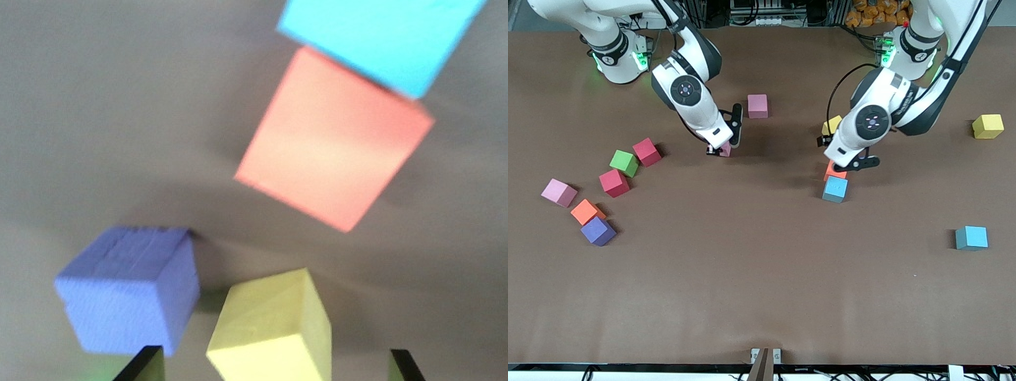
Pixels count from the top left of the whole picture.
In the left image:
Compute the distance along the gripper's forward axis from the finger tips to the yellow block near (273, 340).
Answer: I'd say 5.3 cm.
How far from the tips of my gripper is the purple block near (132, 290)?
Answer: Looks like 9.9 cm.
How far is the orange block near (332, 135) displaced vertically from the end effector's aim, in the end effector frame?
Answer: Offset is 9.9 cm up.
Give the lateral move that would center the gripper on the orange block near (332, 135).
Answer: Approximately 2.4 cm to the right.
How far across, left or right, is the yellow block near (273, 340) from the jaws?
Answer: 0.5 cm to the left, approximately.
